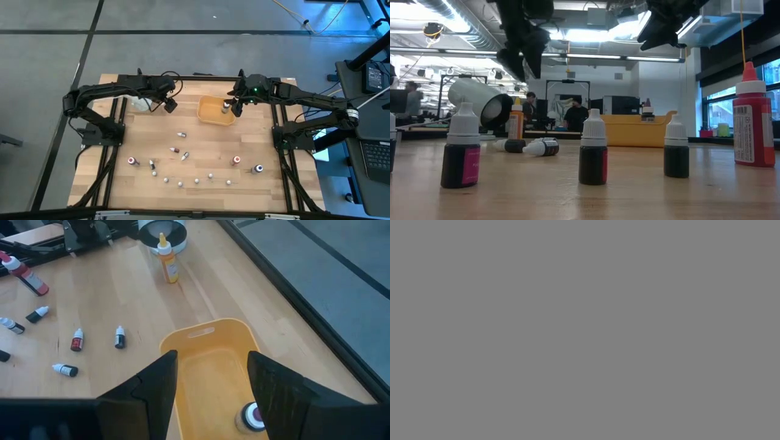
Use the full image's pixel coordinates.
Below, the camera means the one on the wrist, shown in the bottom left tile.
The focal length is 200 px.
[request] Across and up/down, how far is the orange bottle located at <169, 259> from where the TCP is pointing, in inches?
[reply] left: 2.5 inches, up: 1.9 inches
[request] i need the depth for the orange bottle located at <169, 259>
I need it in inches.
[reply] 16.2 inches
